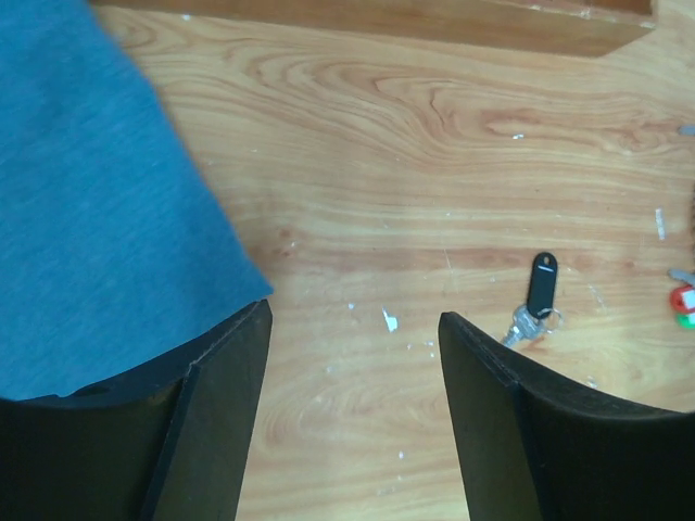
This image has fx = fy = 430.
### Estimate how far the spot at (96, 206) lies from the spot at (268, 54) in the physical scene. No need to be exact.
13 centimeters

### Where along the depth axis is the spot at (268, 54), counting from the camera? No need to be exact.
24 centimeters

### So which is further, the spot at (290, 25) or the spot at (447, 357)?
the spot at (290, 25)

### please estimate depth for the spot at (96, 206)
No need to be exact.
20 centimeters

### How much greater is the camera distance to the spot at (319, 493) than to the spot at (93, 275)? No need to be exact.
5 centimeters

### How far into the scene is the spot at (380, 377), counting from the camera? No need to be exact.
27 centimeters

